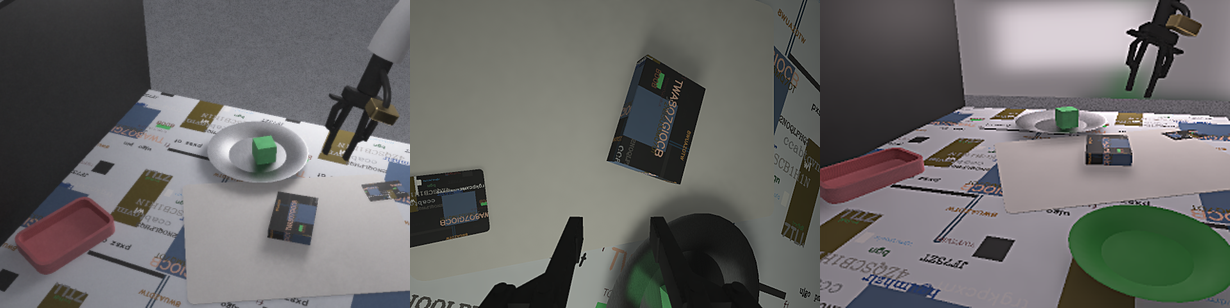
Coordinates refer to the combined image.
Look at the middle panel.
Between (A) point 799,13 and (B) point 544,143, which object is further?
(A) point 799,13

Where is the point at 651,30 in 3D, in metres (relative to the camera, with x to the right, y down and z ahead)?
(0.042, -0.142, 0.260)

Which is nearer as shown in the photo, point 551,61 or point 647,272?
point 551,61

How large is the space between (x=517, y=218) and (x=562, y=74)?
141 millimetres

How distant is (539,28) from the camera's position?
21.1cm

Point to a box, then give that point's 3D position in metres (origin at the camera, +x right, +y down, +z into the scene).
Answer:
[657, 122], at (0.044, -0.033, 0.237)

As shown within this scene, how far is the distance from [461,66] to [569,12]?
11.1 cm

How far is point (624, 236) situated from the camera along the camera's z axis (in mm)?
248

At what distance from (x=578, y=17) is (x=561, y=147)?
13.1 cm

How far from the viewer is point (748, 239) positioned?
0.33 meters

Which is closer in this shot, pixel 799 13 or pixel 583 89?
pixel 583 89

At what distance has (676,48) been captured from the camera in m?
0.28

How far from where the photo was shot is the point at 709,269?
292mm

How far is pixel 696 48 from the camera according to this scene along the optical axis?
0.940ft

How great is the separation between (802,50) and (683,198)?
337mm

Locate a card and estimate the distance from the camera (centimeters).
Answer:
[447,206], 18.3 centimeters

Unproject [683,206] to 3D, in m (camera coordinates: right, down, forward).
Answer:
(0.084, 0.064, 0.280)

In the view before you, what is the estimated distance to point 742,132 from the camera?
32.1 centimetres

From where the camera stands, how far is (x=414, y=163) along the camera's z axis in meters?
0.17
